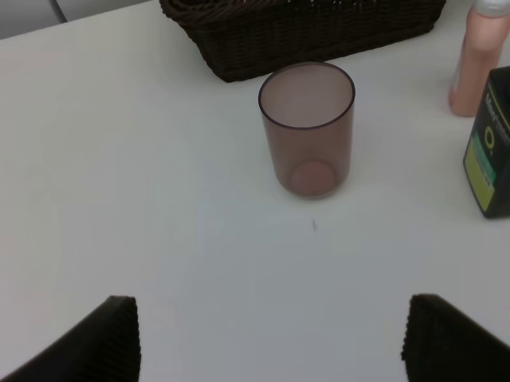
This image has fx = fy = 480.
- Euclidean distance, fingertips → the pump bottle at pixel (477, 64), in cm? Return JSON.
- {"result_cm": 34.0}
